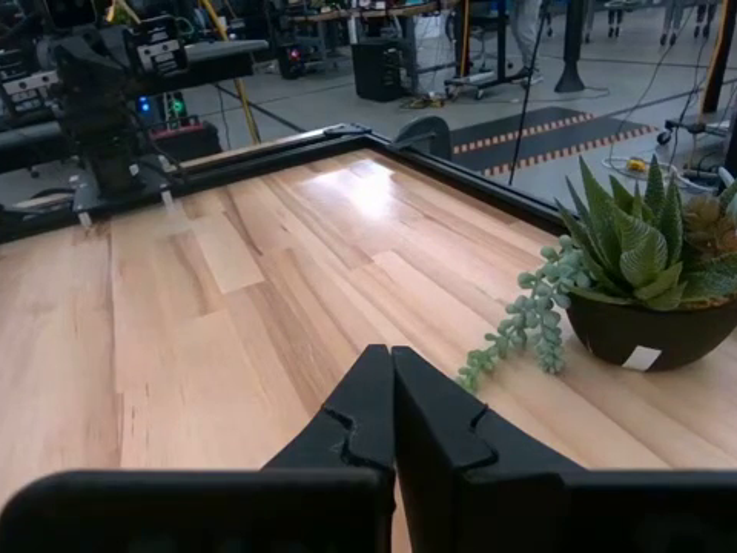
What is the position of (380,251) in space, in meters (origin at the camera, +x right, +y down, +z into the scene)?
(0.011, -0.024, 0.480)

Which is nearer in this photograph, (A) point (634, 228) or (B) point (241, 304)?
(A) point (634, 228)

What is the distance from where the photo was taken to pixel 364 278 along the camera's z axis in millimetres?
437

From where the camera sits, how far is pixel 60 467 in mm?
283

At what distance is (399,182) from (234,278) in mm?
271

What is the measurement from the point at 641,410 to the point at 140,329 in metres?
0.364

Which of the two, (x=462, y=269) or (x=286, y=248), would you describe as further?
(x=286, y=248)

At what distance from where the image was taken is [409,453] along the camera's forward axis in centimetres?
8.4

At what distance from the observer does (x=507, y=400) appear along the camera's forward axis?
29.6cm

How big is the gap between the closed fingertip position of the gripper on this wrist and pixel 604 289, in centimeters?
20.6

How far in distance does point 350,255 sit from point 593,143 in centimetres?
347.4

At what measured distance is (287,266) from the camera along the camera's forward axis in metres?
0.473

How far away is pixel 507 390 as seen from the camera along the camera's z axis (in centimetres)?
30.2

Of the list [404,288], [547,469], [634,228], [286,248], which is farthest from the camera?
[286,248]

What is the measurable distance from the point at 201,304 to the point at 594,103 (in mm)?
4681

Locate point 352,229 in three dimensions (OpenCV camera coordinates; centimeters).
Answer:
(-1.8, -5.0, 53.0)

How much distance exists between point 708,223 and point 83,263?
1.836ft

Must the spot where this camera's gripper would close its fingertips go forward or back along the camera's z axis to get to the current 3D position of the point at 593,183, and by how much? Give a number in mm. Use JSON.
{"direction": "forward", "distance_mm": 157}

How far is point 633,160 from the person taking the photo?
3091mm

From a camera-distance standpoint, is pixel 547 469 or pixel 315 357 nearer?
pixel 547 469

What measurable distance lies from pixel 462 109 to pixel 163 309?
4648 mm

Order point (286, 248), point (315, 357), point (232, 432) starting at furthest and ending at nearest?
point (286, 248)
point (315, 357)
point (232, 432)

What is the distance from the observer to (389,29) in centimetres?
552.1

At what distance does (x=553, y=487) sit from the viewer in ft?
0.132

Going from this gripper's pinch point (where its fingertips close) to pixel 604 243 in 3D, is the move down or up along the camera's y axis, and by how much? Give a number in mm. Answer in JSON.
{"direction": "up", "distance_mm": 37}

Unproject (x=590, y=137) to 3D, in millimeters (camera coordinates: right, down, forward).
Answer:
(1558, -977, 3562)

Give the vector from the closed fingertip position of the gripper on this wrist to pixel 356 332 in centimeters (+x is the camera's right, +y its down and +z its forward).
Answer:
(-1.5, 2.2, 26.1)
